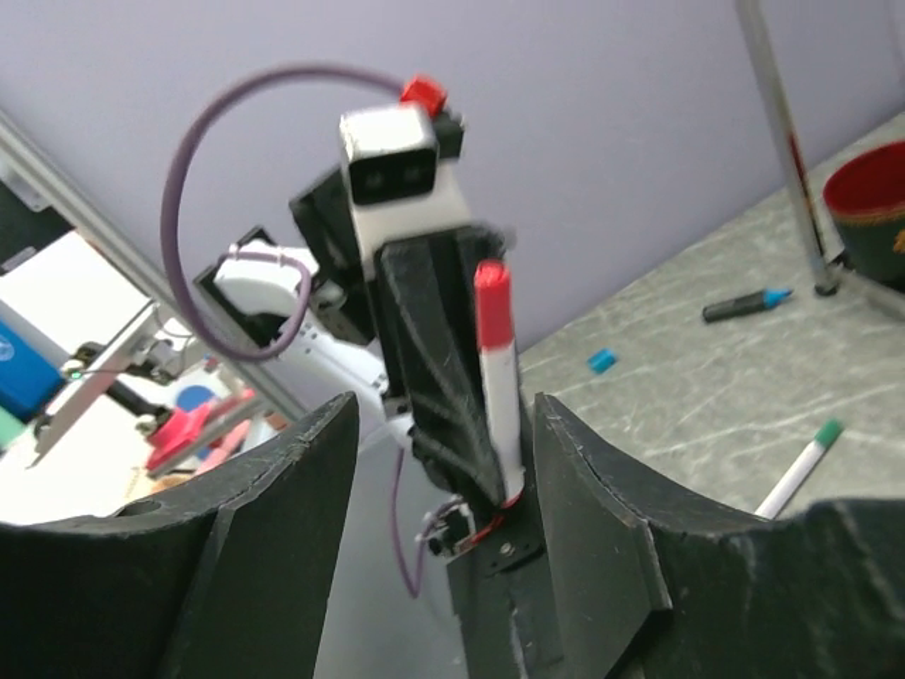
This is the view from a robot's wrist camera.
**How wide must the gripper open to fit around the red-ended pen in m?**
0.013 m.

